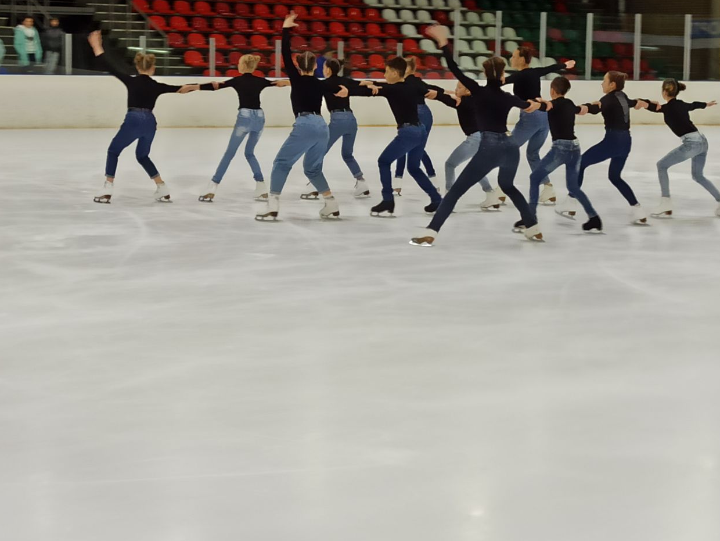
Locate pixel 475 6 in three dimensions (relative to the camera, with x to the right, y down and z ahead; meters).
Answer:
(2.80, -6.40, 28.76)

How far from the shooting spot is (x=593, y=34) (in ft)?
78.1

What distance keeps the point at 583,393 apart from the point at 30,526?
7.53 feet

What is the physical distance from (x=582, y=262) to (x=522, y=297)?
4.47ft

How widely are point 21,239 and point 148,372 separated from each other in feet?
13.2

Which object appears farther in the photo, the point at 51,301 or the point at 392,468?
the point at 51,301

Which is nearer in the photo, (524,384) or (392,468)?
(392,468)

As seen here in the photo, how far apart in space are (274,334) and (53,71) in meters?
15.4

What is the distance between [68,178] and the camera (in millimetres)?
12627

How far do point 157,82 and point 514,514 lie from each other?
25.7 ft

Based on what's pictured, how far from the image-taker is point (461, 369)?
5.14 meters

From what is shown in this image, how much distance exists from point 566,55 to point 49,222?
52.6ft

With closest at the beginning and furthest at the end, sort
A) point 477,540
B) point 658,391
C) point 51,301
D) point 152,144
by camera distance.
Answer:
point 477,540 < point 658,391 < point 51,301 < point 152,144

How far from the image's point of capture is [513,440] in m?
4.18

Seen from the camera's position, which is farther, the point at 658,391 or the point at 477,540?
the point at 658,391

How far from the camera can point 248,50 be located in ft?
72.3

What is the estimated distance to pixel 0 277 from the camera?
23.6ft

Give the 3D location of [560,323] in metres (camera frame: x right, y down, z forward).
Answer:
(1.02, 0.27, 6.09)

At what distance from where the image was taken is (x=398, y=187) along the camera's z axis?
39.9ft

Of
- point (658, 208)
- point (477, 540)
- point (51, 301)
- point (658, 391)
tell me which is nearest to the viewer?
point (477, 540)

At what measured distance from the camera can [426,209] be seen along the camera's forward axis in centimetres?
1026

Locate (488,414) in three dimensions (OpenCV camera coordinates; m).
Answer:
(0.48, 0.54, 4.49)

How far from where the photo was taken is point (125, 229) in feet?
30.1
